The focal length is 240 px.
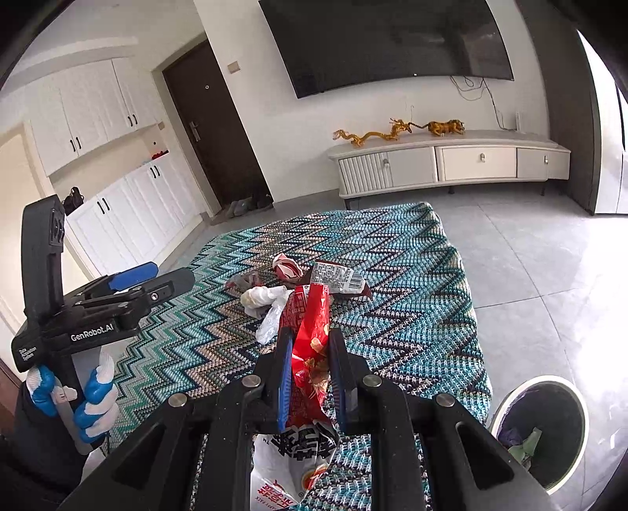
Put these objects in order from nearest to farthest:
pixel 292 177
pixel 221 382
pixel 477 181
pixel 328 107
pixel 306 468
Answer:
pixel 306 468 → pixel 221 382 → pixel 477 181 → pixel 328 107 → pixel 292 177

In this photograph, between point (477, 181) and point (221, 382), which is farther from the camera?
point (477, 181)

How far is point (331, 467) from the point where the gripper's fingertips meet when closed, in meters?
0.135

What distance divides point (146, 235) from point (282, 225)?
6.505 feet

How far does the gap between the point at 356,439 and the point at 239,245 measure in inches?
18.45

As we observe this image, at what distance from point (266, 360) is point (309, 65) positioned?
1684 mm

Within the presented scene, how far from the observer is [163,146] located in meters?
2.055

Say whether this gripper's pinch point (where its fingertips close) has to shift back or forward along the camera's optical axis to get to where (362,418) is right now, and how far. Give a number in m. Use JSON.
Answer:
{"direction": "back", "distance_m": 0.064}

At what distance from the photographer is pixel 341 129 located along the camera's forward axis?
141.2 cm

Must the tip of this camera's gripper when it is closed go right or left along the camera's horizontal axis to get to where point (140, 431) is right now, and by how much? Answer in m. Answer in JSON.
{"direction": "left", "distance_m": 0.052}

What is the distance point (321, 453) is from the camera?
3.37 inches

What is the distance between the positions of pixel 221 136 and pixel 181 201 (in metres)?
0.826

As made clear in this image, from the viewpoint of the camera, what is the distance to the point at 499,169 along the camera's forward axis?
1.067 meters

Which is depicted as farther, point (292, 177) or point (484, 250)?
point (292, 177)

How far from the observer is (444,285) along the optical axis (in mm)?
264

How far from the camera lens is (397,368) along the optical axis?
215mm

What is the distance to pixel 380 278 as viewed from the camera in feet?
1.054

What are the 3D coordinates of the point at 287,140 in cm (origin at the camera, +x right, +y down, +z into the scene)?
(-16.3, -95.9, 154.5)

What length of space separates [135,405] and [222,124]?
259.9 cm

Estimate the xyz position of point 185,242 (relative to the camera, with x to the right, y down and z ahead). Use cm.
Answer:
(-129.8, -32.2, 225.7)

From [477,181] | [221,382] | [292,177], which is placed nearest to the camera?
[221,382]

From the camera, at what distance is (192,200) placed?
2447mm

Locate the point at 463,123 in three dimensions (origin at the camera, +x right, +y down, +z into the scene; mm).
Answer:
(1056, -1032, 1170)

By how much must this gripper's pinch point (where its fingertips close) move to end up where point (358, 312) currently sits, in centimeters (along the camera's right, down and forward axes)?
(5.7, 1.1, 16.0)

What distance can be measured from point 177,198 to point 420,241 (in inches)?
101.99

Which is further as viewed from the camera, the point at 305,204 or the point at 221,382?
the point at 305,204

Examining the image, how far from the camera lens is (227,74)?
1.251 meters
